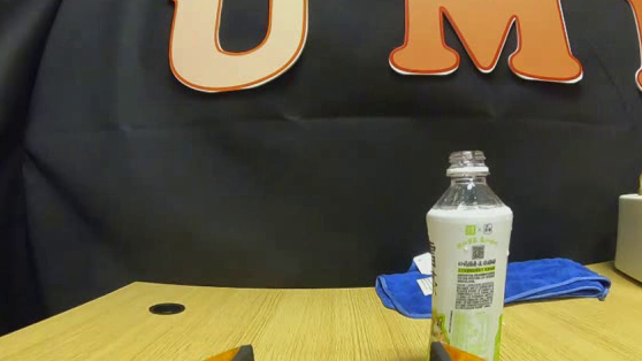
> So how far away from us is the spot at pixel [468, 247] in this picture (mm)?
208 millimetres.
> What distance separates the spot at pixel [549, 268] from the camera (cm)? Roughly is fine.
54 centimetres.
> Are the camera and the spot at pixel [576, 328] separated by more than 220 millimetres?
Yep.
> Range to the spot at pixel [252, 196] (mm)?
639 millimetres.
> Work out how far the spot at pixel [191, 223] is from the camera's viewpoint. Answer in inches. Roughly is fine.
25 inches.
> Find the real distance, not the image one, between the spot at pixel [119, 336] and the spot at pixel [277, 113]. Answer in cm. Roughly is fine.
47 centimetres.
